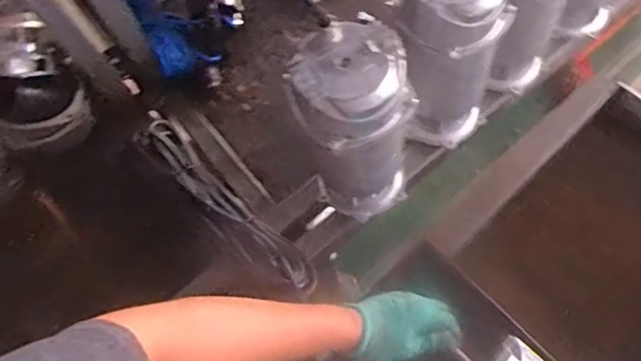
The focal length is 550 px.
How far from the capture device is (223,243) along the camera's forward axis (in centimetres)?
80.7

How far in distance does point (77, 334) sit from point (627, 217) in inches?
35.97

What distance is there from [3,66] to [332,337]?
1.838 ft

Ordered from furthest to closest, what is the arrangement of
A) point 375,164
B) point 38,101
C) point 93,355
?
1. point 38,101
2. point 375,164
3. point 93,355

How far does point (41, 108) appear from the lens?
82.0 centimetres

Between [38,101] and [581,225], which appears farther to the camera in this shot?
[581,225]

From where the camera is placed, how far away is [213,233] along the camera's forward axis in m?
0.810

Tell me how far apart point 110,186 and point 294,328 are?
1.287 ft

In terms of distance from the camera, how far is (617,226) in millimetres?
967

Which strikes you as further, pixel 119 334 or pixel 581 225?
pixel 581 225

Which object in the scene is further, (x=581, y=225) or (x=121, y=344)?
(x=581, y=225)

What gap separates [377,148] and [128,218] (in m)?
0.388

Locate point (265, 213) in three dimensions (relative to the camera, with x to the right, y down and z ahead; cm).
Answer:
(-8.4, 5.0, 85.7)

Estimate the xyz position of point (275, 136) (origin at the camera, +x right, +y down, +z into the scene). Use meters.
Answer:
(-0.070, -0.071, 0.884)

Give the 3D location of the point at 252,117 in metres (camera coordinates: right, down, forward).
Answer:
(-0.108, -0.101, 0.890)

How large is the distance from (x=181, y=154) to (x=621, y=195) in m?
0.775

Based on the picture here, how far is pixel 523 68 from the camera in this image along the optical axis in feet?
2.720

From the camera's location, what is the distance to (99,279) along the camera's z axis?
0.814 metres

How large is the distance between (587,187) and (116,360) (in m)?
0.866

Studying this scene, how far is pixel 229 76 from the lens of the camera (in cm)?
93.4

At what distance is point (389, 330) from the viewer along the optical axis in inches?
24.63

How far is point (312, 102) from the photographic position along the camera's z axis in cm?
55.9

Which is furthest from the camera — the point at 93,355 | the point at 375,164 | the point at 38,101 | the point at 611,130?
the point at 611,130
